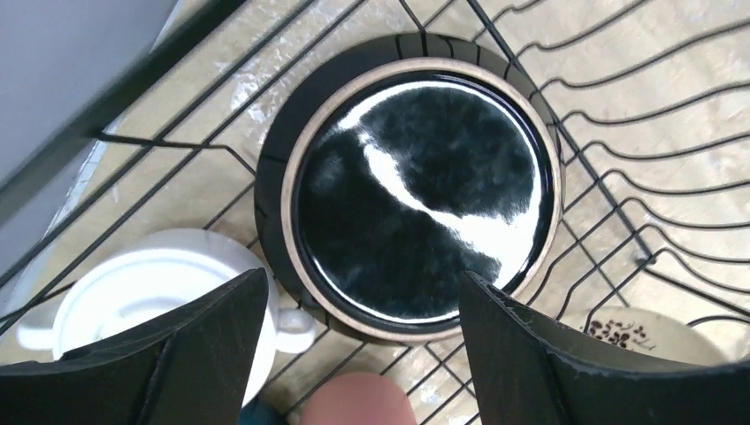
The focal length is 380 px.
**Question:** Check the distance from my fingertips to the white cup. Report lengths in centimeters.
**Answer:** 10.0

